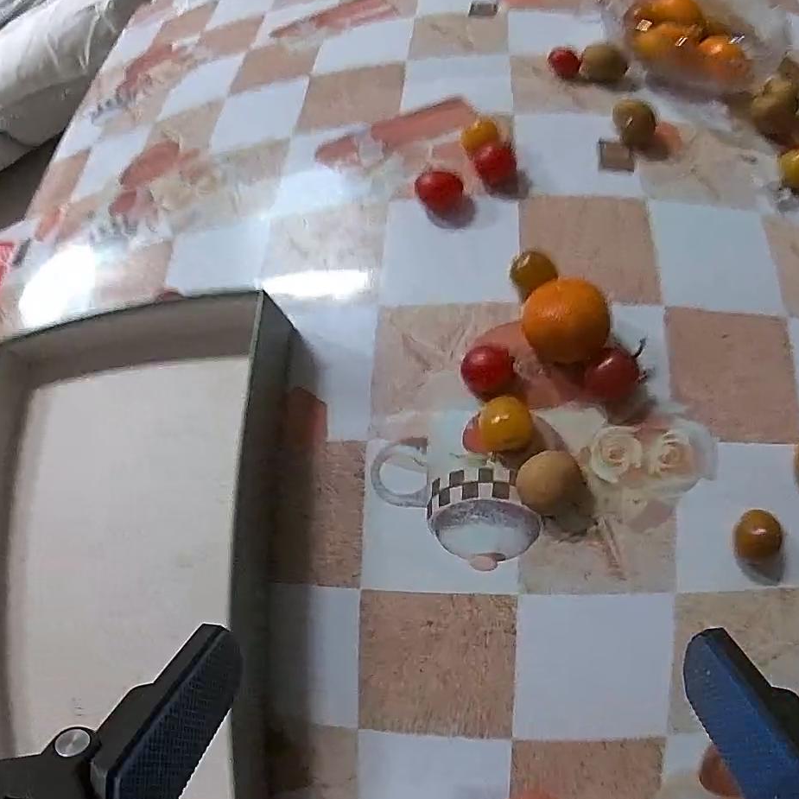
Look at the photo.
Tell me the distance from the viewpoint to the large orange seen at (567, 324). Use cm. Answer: I'd estimate 19.7 cm.
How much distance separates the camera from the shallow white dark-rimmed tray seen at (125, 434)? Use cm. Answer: Roughly 24.0 cm.
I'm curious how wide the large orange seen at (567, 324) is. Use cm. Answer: roughly 3.5 cm
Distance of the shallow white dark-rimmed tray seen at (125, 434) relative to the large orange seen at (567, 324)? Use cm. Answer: It comes to 22.4 cm.
